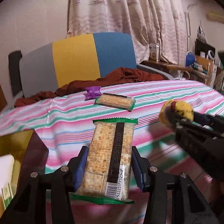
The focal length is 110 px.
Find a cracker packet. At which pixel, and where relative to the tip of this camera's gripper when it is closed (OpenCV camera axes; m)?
(109, 160), offset (0.002, 0.002, -0.032)

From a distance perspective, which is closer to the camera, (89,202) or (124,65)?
(89,202)

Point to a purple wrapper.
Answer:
(92, 92)

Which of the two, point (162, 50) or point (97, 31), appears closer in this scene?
point (97, 31)

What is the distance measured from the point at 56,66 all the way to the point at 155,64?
0.950 m

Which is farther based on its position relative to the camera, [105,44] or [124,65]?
[124,65]

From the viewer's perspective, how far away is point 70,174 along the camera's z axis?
0.067m

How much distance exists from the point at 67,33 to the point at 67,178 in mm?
1245

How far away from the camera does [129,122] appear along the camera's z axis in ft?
0.434

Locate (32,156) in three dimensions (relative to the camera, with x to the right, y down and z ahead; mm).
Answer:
(-115, 62, 111)

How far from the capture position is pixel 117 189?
7.5 cm

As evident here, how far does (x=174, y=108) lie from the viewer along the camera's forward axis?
153mm

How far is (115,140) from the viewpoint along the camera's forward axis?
0.112 m

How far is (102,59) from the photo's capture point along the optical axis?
84.9 centimetres

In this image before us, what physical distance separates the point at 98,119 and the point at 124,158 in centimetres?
6.2

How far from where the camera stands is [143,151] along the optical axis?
16.1 centimetres

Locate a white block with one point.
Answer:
[2, 174]

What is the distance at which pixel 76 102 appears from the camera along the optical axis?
0.323m

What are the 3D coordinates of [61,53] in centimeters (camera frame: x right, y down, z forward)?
(-42.4, -51.8, 73.6)

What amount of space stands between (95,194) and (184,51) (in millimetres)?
1922
